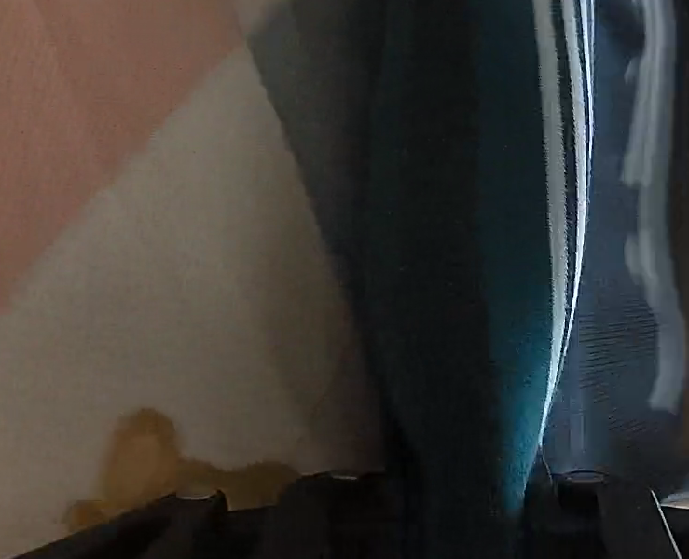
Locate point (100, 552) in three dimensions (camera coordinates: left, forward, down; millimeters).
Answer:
(32, 78, 33)

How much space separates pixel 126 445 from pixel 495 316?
69 mm

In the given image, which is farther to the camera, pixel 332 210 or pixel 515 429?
pixel 332 210

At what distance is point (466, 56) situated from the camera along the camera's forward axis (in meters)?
0.12

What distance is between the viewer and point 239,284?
0.14m

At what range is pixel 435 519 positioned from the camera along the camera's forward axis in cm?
11.1

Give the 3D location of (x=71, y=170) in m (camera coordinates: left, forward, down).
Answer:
(0.051, 0.120, -0.020)

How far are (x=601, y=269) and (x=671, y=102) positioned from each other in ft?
0.36

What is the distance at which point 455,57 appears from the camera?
0.12 meters

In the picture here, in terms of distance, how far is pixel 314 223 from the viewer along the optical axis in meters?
0.15

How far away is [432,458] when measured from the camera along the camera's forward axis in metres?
0.11

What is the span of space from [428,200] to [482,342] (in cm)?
2.7

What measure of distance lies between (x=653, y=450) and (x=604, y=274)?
0.06 meters

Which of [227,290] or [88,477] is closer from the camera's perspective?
[88,477]

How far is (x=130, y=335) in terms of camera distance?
0.403ft

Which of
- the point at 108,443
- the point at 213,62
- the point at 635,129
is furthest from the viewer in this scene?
the point at 635,129

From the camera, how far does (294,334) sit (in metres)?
0.14

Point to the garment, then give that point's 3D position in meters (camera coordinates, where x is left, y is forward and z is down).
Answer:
[483, 79], at (-0.024, 0.117, -0.035)
